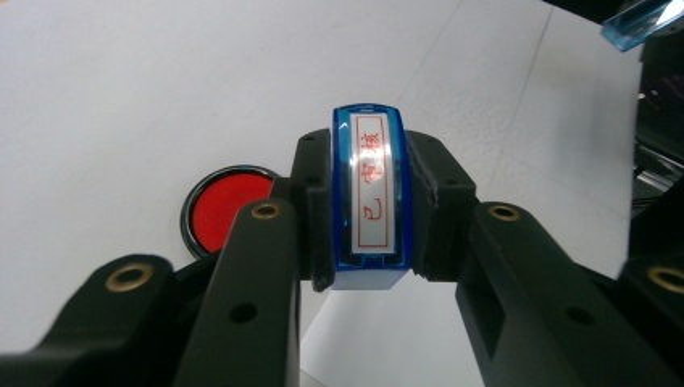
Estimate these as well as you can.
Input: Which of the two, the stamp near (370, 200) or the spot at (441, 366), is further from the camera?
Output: the spot at (441, 366)
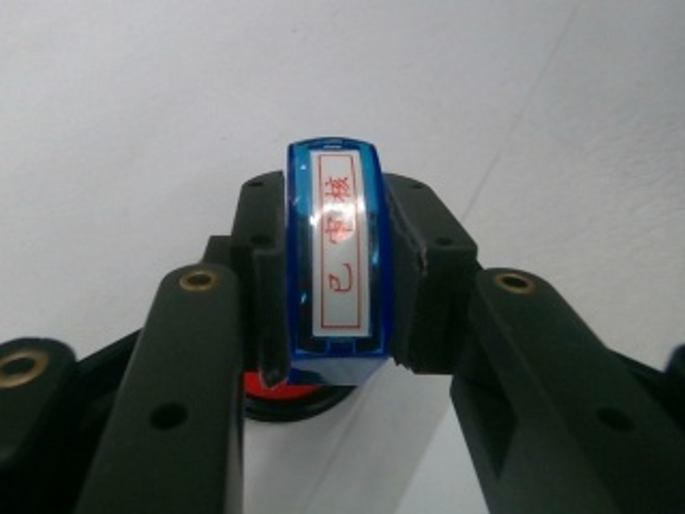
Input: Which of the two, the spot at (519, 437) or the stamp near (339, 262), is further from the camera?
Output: the stamp near (339, 262)
